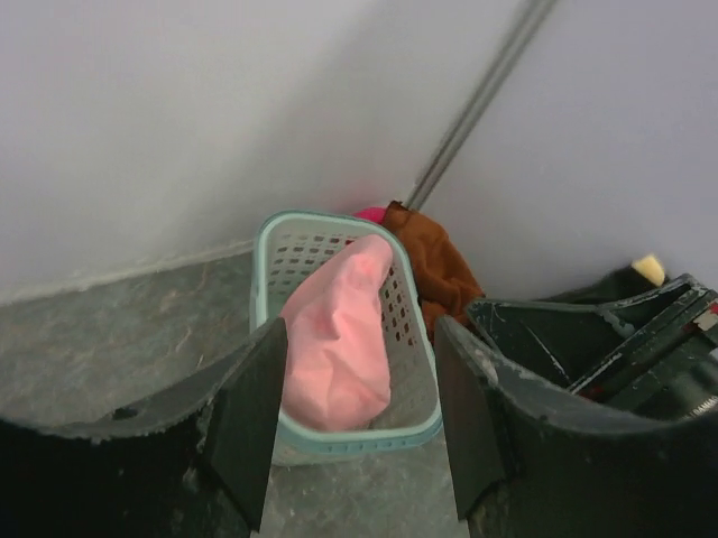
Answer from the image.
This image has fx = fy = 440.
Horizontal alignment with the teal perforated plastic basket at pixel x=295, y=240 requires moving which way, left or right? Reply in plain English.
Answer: That's left.
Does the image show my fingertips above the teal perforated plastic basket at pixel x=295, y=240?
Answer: No.
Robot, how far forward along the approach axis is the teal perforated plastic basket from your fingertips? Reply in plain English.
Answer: About 0.31 m, forward only.
